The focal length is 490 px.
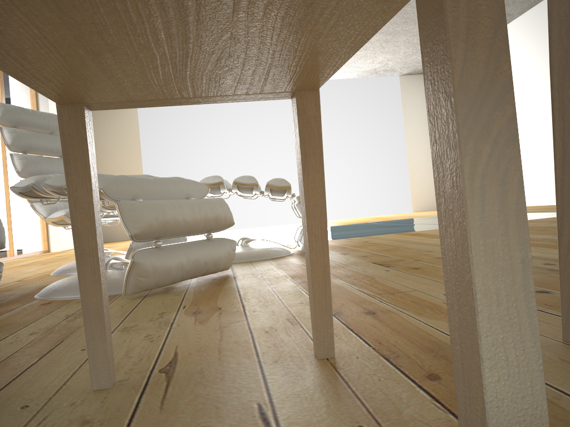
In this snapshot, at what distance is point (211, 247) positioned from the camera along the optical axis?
1.80 metres

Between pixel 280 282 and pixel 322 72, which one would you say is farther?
pixel 280 282

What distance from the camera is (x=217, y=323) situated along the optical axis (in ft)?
3.40

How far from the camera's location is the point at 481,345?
0.29 metres

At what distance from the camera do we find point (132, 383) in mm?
695

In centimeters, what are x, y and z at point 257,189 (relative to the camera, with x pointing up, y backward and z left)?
(4, -239, 13)

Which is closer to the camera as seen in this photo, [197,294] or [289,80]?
[289,80]

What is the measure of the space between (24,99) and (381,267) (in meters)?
5.26

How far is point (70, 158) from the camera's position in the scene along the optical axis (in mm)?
652

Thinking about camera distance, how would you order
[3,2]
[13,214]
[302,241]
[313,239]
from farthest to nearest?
[13,214] > [302,241] > [313,239] > [3,2]

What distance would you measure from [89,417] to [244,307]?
62 centimetres

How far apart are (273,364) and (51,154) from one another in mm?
2673

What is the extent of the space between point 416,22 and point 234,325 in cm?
604

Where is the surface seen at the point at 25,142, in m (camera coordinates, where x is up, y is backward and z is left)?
(0.31, -2.71, 1.43)

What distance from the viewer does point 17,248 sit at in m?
5.03

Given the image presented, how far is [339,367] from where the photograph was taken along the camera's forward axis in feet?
2.24

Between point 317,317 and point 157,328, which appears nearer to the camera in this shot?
point 317,317

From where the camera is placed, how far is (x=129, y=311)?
1.29 m

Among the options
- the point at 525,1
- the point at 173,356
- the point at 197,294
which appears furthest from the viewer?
the point at 525,1

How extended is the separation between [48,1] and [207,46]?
16 cm

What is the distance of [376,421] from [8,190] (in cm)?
524

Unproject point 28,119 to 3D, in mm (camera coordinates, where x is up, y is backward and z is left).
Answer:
(452, -2825, 1471)

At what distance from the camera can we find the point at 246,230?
7345 mm
